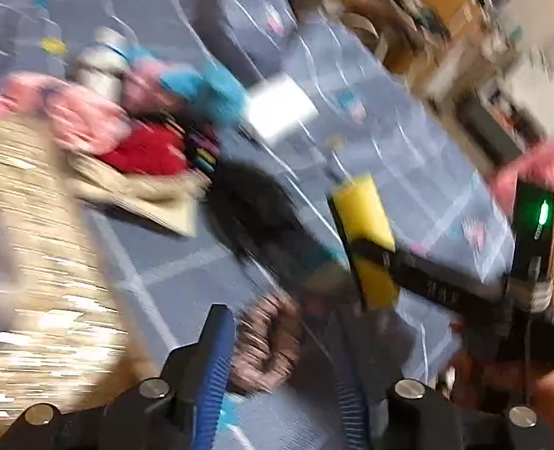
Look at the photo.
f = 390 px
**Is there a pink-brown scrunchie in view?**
Yes.

